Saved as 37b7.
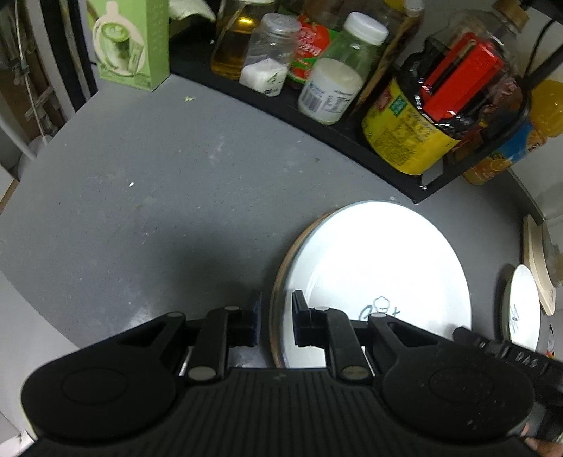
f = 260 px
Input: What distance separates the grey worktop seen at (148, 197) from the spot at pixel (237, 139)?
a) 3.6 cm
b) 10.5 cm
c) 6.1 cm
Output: b
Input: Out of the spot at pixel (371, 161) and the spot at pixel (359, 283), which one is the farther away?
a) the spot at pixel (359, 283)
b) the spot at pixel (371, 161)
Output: b
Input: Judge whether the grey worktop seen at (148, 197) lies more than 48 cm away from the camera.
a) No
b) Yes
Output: a
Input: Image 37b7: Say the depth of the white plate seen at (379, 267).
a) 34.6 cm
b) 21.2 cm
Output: b
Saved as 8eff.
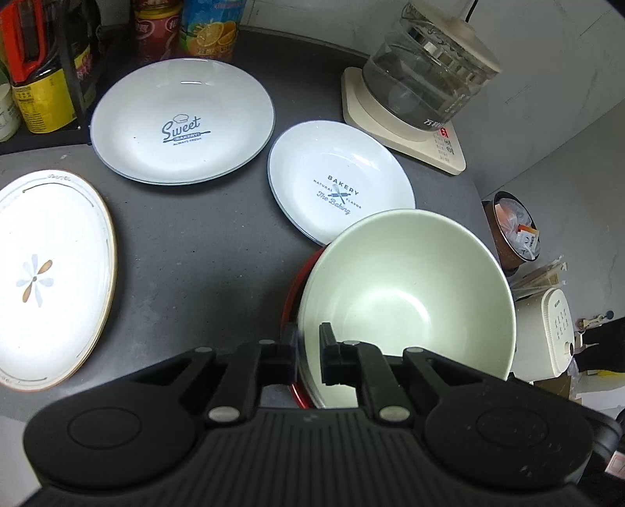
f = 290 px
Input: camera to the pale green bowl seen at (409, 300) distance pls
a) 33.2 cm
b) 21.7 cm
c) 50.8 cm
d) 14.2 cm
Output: b
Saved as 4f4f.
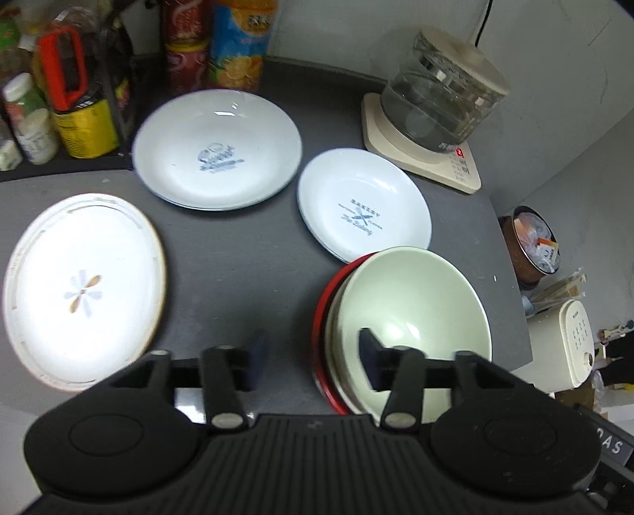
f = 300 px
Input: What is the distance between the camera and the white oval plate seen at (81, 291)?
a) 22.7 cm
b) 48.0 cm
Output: a
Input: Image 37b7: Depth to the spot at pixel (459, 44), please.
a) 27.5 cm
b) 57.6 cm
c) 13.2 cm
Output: c
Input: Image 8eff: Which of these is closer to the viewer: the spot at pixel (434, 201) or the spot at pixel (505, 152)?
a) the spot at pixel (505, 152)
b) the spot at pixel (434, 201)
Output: b
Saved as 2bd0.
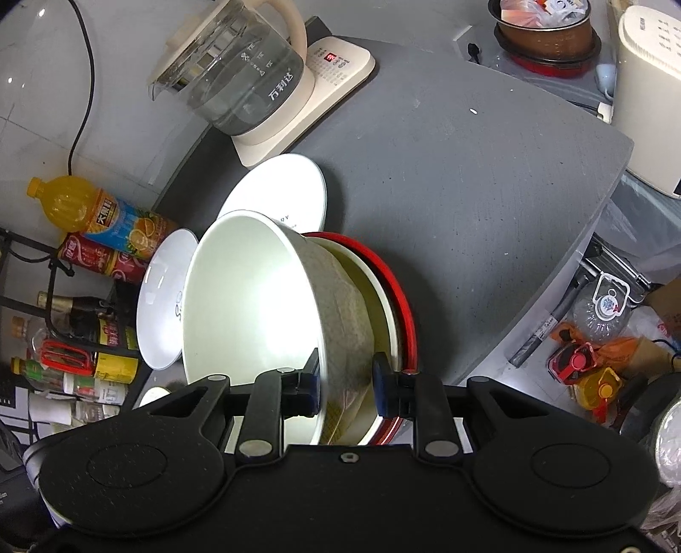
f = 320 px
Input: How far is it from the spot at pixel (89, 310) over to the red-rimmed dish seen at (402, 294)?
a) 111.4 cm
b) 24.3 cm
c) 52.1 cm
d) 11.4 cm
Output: c
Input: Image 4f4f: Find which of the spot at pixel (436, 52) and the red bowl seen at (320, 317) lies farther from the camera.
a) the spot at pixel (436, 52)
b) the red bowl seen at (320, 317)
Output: a
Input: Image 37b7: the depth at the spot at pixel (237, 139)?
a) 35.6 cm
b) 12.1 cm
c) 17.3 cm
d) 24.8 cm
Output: d
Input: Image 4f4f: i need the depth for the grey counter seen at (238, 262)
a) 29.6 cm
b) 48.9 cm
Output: a
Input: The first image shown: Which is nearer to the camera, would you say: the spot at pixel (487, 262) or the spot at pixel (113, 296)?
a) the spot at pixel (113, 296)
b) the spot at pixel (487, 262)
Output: a
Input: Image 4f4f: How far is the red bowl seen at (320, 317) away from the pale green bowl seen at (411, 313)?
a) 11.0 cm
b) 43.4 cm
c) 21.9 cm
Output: a
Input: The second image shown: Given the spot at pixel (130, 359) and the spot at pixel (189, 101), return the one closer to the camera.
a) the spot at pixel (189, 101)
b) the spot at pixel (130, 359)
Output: b
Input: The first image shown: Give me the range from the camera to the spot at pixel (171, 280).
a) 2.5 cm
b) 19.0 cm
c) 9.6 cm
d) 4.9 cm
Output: b
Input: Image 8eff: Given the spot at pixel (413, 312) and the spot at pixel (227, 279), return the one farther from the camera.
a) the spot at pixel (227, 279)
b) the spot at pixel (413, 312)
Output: a
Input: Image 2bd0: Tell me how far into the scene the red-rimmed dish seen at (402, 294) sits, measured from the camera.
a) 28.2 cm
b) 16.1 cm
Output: b
